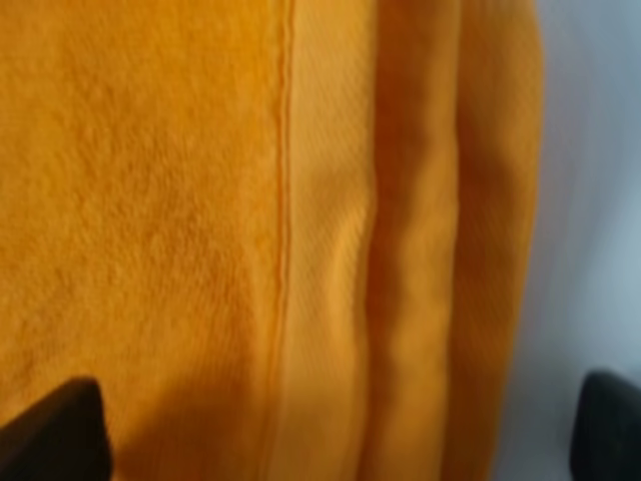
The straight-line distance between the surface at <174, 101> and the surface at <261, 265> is 3.9 centimeters.
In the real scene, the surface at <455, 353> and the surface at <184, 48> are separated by 7.9 centimeters, point to point.
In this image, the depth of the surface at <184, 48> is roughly 12.3 centimeters.
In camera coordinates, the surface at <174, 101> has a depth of 12.5 centimeters.
